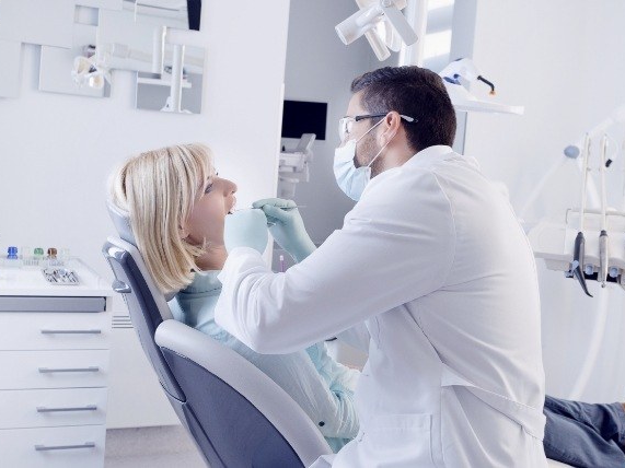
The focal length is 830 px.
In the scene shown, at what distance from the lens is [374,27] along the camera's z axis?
1.90 meters

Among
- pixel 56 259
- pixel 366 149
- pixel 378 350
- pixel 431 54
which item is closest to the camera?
pixel 378 350

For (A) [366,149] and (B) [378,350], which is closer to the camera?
(B) [378,350]

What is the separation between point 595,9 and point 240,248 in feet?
9.27

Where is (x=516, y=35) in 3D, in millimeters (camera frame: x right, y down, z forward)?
(881, -860, 3599)

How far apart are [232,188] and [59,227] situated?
53.3 inches

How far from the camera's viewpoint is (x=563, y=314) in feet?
12.0

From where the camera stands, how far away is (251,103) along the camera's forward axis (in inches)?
126

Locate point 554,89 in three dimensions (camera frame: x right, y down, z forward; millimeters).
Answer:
(1067, -640, 3665)

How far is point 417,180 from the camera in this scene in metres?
1.25

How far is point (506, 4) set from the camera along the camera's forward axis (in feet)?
11.7

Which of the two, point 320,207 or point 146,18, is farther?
point 320,207

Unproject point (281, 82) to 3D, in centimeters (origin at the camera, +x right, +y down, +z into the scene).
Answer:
(-12, -59, 325)

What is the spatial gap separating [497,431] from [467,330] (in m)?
0.16

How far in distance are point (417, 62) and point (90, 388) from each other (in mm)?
1306

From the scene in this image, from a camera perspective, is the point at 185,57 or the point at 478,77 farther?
the point at 185,57

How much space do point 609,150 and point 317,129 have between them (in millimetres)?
2703

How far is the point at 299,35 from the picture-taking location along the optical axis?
6.08 m

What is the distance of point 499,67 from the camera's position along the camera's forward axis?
11.8 ft

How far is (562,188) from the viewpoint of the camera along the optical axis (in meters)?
3.66

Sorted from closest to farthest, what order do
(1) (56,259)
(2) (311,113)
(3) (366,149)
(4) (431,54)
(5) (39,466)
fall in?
1. (3) (366,149)
2. (5) (39,466)
3. (1) (56,259)
4. (4) (431,54)
5. (2) (311,113)

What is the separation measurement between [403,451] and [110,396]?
2.12m

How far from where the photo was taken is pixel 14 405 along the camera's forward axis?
230 cm
